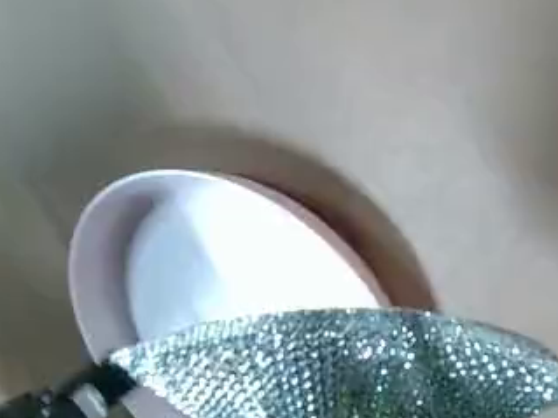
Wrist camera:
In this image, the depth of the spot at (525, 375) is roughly 127 millimeters.
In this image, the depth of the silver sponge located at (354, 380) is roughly 130 millimeters.
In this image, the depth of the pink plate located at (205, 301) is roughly 340 millimeters.
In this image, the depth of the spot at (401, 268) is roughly 266 millimeters.
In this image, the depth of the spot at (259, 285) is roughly 315 millimeters.
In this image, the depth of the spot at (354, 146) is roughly 253 millimeters.
